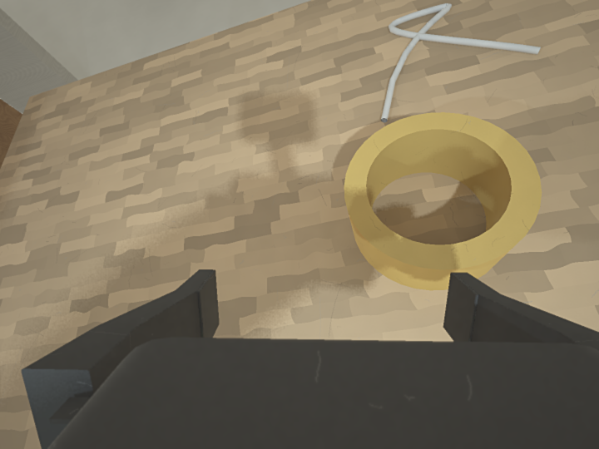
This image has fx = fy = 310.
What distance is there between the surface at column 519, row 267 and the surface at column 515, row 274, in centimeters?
Looks like 0.6 cm.
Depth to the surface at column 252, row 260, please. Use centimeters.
The depth is 23.8 cm.
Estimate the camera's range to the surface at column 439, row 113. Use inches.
Around 7.6 in.
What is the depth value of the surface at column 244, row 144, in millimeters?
The surface at column 244, row 144 sits about 291 mm away.
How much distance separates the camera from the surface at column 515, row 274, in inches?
Approximately 7.4 in.
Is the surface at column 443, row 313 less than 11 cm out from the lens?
No.
